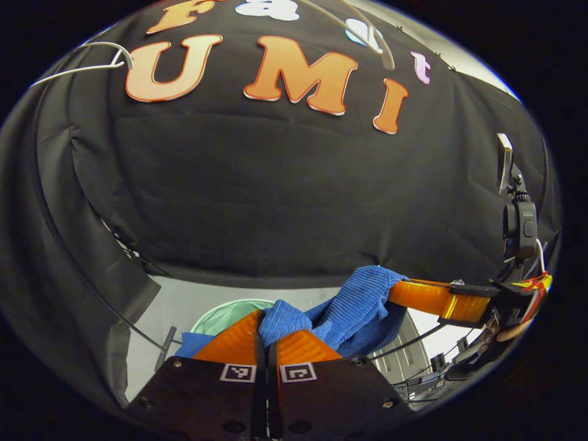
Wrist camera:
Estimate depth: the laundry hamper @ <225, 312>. 0.519 metres.
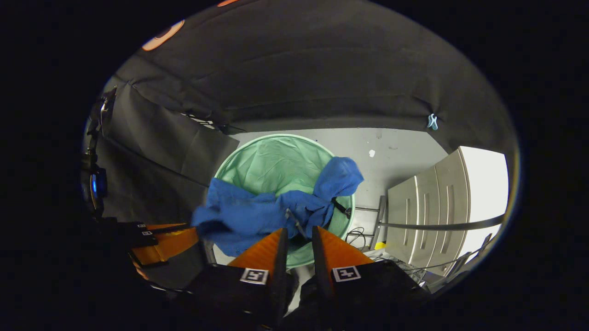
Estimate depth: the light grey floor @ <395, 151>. 0.727 metres.
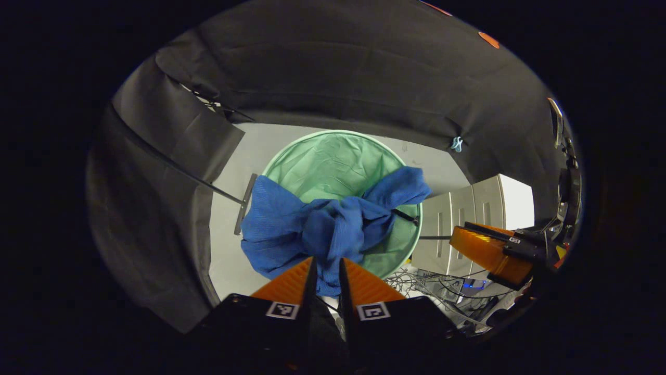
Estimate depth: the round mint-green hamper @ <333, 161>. 0.547 metres.
